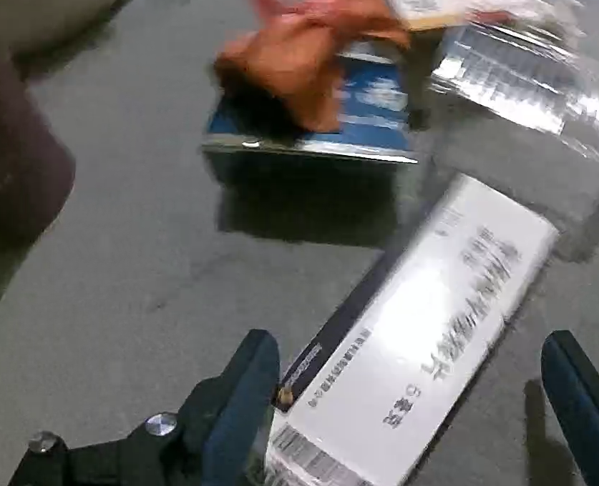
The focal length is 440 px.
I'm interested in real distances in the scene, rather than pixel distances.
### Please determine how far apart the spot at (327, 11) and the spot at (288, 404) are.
5.0 inches

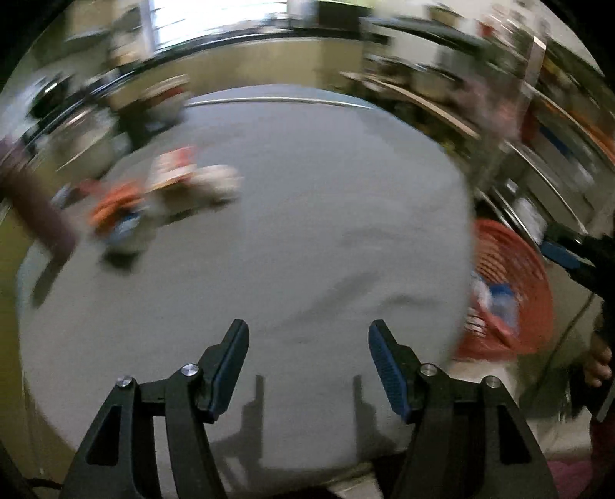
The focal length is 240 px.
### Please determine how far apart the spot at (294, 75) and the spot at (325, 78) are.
8.7 inches

